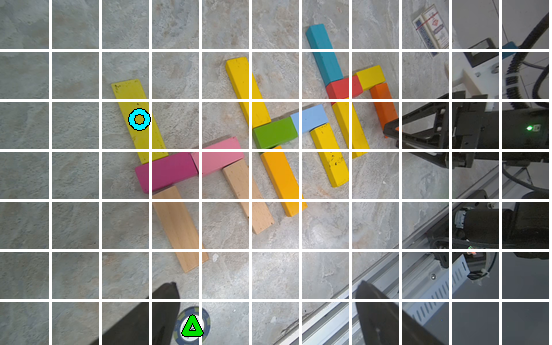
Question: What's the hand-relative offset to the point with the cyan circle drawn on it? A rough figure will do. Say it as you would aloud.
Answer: six inches to the left; two inches up; six inches forward

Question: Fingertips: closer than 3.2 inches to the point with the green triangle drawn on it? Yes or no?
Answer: no

